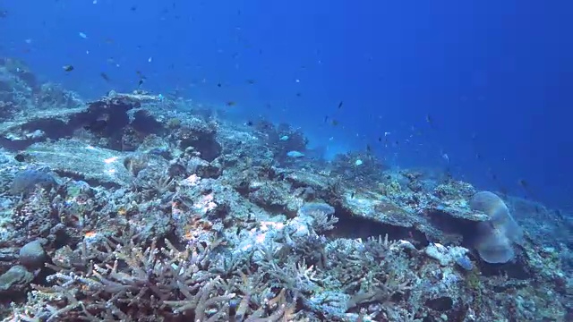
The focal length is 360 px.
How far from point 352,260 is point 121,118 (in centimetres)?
842

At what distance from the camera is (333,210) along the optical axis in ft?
23.9

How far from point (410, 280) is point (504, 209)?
5596 millimetres

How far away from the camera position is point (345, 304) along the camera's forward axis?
471 centimetres

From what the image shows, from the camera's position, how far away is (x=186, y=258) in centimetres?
417

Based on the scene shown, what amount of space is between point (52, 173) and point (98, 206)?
249cm

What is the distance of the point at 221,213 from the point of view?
20.5 feet

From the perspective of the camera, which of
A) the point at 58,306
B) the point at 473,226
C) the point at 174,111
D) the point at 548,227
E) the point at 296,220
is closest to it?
the point at 58,306

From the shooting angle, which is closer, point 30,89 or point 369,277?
point 369,277

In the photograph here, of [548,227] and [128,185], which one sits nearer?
[128,185]

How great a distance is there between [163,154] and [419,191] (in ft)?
26.6

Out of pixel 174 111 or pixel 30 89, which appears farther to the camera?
pixel 30 89

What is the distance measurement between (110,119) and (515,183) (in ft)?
160

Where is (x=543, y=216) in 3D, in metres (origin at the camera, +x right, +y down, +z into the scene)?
(15.17, 3.30, 21.22)

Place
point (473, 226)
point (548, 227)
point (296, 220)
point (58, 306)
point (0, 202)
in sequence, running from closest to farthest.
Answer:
point (58, 306)
point (0, 202)
point (296, 220)
point (473, 226)
point (548, 227)

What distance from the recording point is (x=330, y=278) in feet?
17.4

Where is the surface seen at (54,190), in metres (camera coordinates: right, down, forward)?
(-3.59, 0.45, 5.56)

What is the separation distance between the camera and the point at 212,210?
19.8ft

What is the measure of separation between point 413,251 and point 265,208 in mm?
2994

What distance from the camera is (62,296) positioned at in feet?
10.9

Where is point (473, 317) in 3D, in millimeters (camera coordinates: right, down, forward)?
(3258, 2742, 6281)

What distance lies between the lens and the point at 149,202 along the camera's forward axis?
19.1 feet

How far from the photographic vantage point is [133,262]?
348 cm
